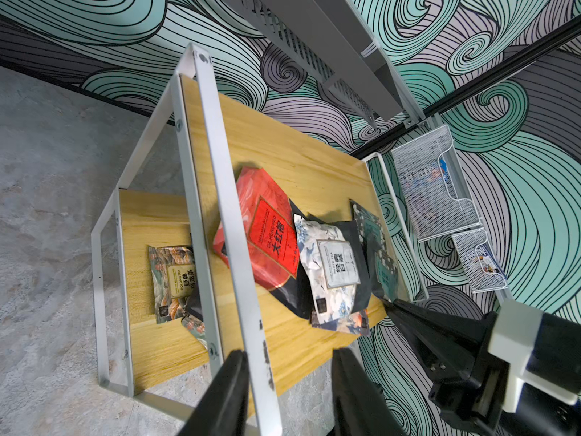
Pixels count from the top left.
In three-dimensional space, how far apart are the white frame bar near (x=234, y=241) and pixel (x=53, y=268) in cm? Number only.
36.8
In three-dimensional space, how far apart are pixel (x=9, y=416) and pixel (x=267, y=334) in cm? Number only.
35.3
In three-dimensional space, how far apart are pixel (x=159, y=242) and pixel (x=310, y=80) in cm? Number only.
47.5
In three-dimensional space, how far apart are pixel (x=487, y=297) and pixel (x=54, y=318) in cm? Number only.
91.3
